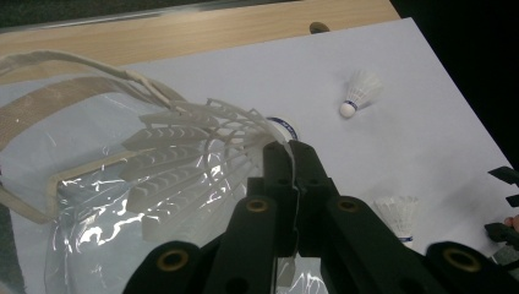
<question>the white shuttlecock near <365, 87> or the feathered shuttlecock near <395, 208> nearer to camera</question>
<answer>the feathered shuttlecock</answer>
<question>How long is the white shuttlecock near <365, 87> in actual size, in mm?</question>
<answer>82 mm</answer>
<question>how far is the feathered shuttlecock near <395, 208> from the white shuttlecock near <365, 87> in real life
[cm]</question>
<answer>20.5 cm</answer>
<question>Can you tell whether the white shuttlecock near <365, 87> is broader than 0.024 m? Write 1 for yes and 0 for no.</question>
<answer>1</answer>
